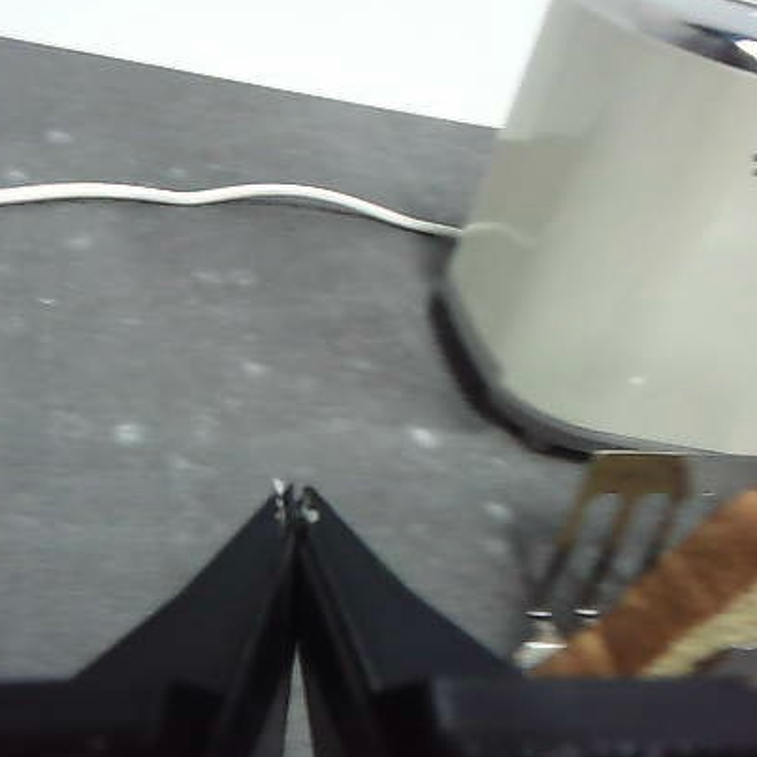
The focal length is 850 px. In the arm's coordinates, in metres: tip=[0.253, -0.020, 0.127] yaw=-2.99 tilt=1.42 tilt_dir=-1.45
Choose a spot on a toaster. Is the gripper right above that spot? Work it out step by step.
Toaster: pixel (663, 281)
Spot straight below the gripper: below the picture
Gap right in the picture ~ 0.144 m
Gap up in the picture ~ 0.185 m
Picture right, in the arm's axes = (cos(yaw), sin(yaw)) = (cos(-2.99), sin(-2.99)) = (-0.989, -0.151)
Picture up, in the arm's axes = (-sin(yaw), cos(yaw)) = (0.151, -0.989)
Move = gap right * picture right + gap up * picture up = 0.144 * (-0.989, -0.151) + 0.185 * (0.151, -0.989) = (-0.114, -0.205) m
New position = tip + move = (0.253, -0.020) + (-0.114, -0.205) = (0.139, -0.225) m
Distance to move = sqrt((-0.114)**2 + (-0.205)**2) = 0.235 m
Lined up (within 0.02 m)? 0.235 >= 0.02, so no
